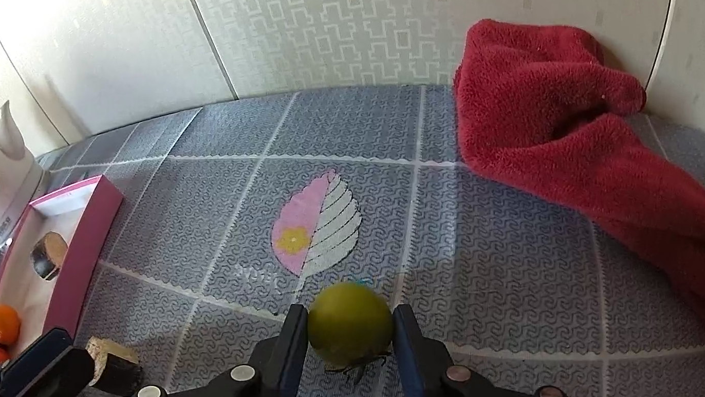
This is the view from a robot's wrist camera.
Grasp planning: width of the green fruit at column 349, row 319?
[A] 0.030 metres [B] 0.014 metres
A
